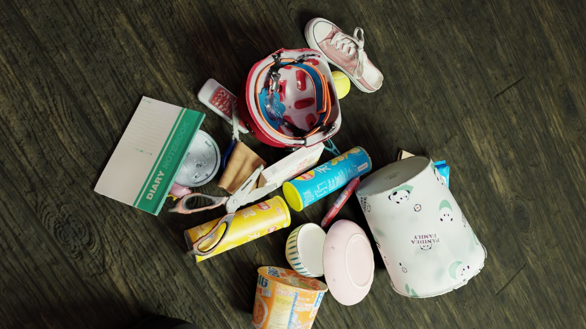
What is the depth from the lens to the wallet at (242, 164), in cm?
88.1
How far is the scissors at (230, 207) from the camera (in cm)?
81.4
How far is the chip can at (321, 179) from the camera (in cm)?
96.8
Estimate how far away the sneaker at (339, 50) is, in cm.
100.3
